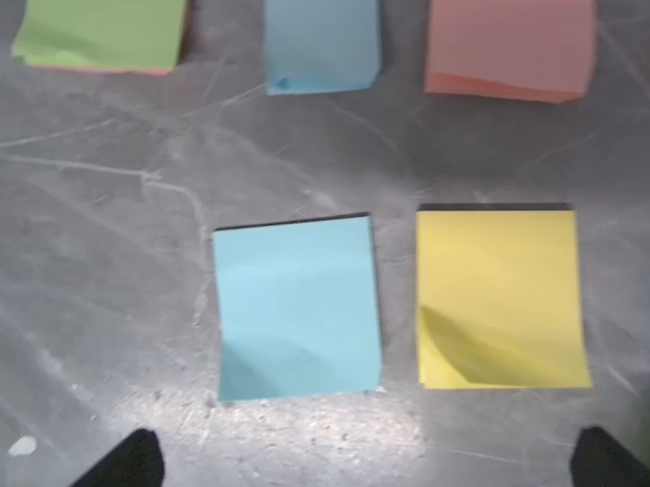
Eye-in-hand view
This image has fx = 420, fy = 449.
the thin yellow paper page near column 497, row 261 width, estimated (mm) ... 78
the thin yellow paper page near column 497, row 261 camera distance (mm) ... 207
